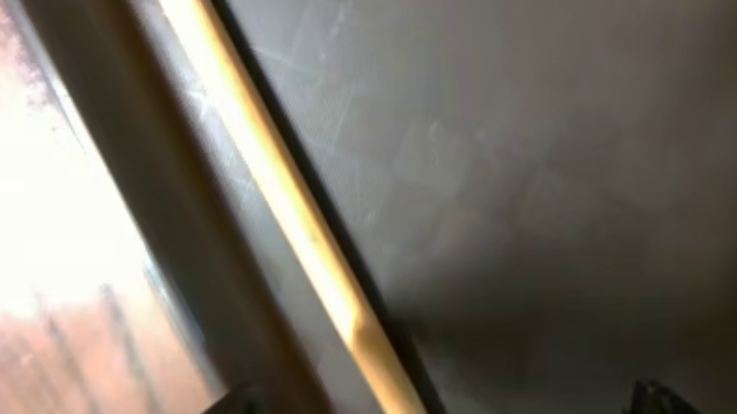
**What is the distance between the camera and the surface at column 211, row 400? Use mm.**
The surface at column 211, row 400 is at a depth of 134 millimeters.

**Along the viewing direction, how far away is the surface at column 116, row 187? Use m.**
The camera is separated from the surface at column 116, row 187 by 0.126 meters.

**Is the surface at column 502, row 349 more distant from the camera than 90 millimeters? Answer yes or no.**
Yes

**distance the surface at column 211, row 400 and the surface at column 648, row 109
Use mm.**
The 3D distance between the surface at column 211, row 400 and the surface at column 648, row 109 comes to 107 millimeters.

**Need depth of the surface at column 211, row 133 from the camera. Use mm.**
The surface at column 211, row 133 lies at roughly 121 millimeters from the camera.

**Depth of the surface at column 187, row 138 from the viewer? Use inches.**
From the lens, the surface at column 187, row 138 is about 4.8 inches away.

